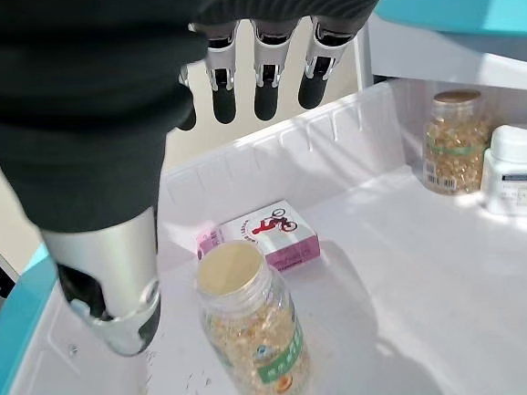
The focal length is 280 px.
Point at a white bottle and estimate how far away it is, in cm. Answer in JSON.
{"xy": [516, 171], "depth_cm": 21.7}
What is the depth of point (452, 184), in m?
0.26
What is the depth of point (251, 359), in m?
0.15
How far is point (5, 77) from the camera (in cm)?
4.3
